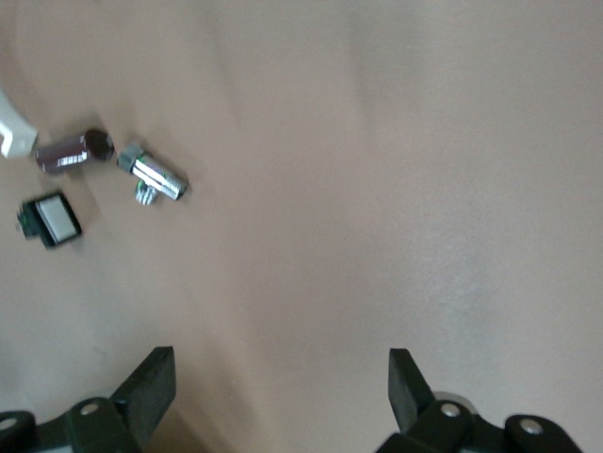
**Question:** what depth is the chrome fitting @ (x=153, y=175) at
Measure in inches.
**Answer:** ~12.1 inches

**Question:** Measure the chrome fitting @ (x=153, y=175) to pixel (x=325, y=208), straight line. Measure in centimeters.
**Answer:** ~14.8 centimeters

